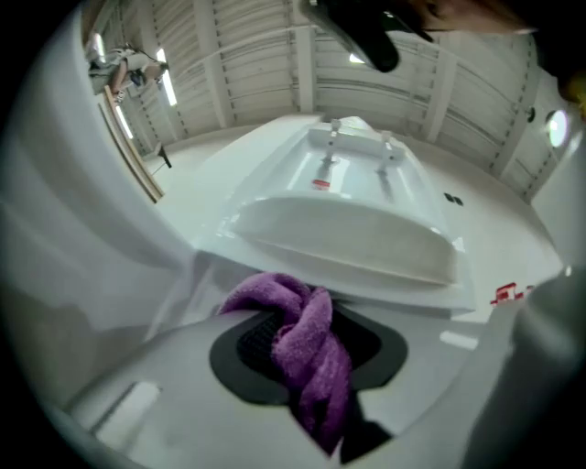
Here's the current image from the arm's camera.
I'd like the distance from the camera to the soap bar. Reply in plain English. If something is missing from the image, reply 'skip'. skip
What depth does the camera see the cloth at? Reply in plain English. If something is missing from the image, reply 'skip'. The cloth appears at a camera distance of 7 centimeters.
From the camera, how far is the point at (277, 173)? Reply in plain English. The estimated depth of the point at (277, 173) from the camera is 18 centimeters.
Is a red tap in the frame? No.
